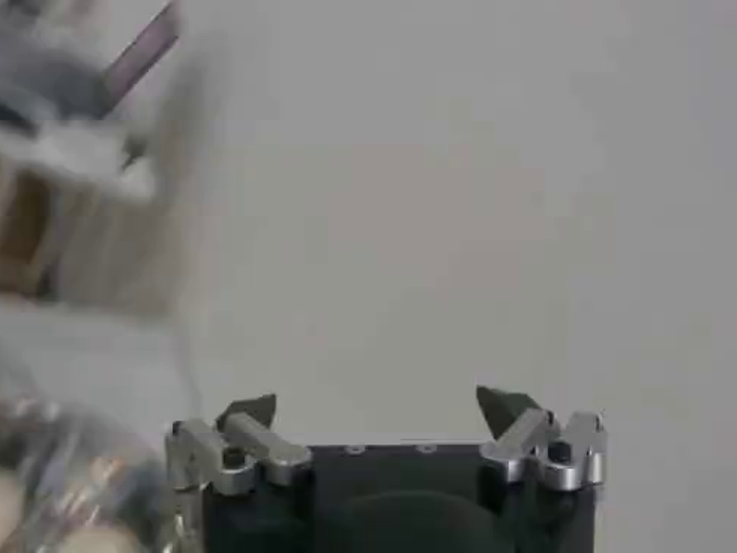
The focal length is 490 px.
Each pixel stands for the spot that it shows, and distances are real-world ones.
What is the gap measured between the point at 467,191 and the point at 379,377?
0.226 metres

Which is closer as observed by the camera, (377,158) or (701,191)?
(701,191)

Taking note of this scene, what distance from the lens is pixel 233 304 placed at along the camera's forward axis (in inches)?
32.24

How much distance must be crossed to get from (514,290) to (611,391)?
121 mm

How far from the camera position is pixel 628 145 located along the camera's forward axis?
0.412m

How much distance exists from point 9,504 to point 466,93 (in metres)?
0.590

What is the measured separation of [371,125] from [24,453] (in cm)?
53.4

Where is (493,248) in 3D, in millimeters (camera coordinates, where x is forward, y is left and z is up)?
(482, -121, 27)

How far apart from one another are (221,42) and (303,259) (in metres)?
0.631

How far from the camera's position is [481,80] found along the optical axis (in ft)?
1.767

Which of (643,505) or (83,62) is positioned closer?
(643,505)

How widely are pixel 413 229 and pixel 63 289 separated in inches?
52.34

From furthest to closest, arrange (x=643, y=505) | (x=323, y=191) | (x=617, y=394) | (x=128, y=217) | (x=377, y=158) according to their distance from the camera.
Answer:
(x=128, y=217) → (x=323, y=191) → (x=377, y=158) → (x=617, y=394) → (x=643, y=505)

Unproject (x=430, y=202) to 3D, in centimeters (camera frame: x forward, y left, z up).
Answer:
(55.5, -6.9, 8.3)

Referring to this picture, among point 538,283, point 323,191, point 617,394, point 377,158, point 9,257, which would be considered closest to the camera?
point 617,394

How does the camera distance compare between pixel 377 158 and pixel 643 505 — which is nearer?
pixel 643 505

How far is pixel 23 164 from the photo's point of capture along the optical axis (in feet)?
2.524

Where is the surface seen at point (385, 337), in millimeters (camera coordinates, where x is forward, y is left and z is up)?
(560, -18, -69)

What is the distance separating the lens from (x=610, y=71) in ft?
1.438

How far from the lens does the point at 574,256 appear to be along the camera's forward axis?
42.2 centimetres

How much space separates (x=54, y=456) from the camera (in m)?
0.449

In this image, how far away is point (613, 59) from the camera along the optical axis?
1.438 feet

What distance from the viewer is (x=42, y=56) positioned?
881mm
